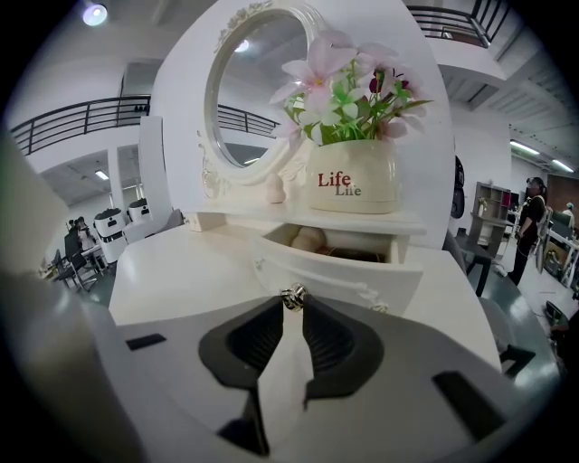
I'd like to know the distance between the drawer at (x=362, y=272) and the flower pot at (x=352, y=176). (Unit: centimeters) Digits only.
9.0
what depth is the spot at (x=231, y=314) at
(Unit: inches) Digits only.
2.9
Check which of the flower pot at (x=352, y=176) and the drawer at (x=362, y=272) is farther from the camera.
flower pot
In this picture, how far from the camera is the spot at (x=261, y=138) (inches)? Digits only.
13.3
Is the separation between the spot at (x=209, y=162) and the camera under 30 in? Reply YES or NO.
YES
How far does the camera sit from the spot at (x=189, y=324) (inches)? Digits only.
2.3
